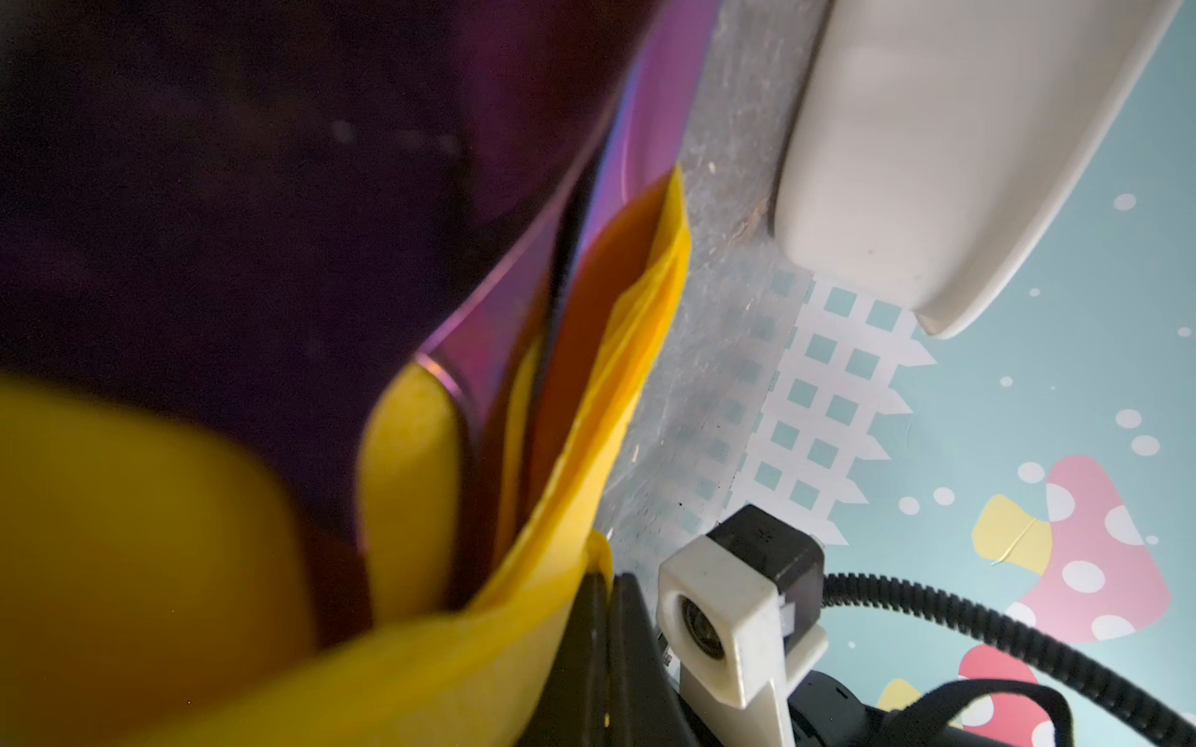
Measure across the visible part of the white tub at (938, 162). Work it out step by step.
Actual size ≈ 6.9 cm
Edges: (821, 41), (1078, 179)
Size in the image = √((1078 - 821)² + (179 - 41)²) = 292 px
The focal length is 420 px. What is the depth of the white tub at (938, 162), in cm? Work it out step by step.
Distance from the camera = focal length · actual size / size in the image = 420 · 6.9 / 292 = 9.9 cm
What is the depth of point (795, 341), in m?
0.561
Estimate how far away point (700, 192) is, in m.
0.086
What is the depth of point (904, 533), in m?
0.516
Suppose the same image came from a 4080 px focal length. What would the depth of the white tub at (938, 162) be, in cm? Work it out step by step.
Distance from the camera = focal length · actual size / size in the image = 4080 · 6.9 / 292 = 96.4 cm
